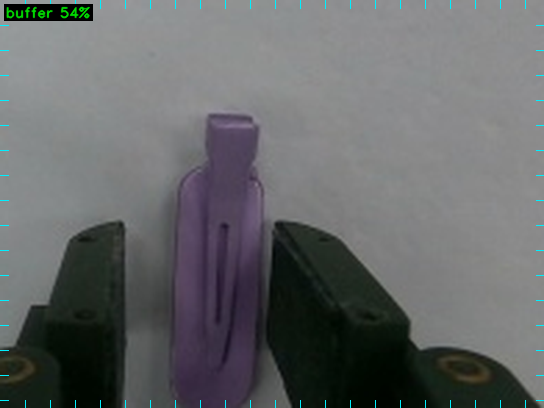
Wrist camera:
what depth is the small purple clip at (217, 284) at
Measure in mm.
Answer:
90 millimetres
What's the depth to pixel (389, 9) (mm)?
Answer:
111 millimetres
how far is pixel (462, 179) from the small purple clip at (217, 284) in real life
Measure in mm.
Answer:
50 millimetres
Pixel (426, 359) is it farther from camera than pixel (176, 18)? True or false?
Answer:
false
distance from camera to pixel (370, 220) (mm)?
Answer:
112 millimetres
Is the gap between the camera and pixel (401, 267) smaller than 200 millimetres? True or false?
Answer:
true
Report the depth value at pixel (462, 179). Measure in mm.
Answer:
114 millimetres
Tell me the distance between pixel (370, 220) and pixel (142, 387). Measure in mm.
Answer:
51 millimetres
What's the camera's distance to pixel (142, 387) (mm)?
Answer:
109 millimetres
